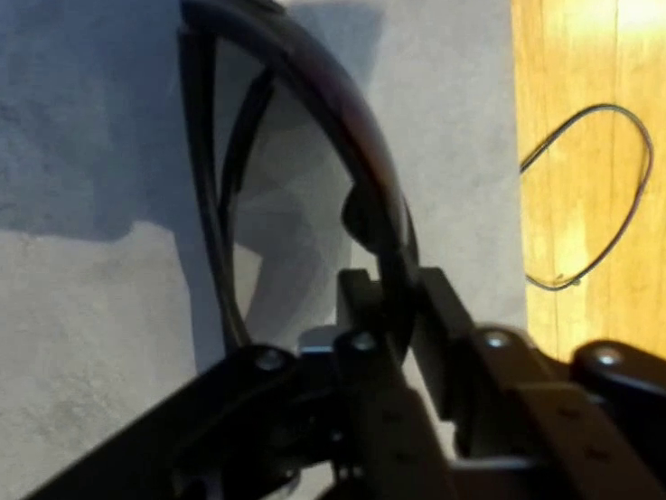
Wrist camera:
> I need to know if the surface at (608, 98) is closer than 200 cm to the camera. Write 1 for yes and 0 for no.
1
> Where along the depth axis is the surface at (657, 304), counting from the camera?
173.6 cm.
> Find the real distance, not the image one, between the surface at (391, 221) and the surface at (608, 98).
128.0 cm.
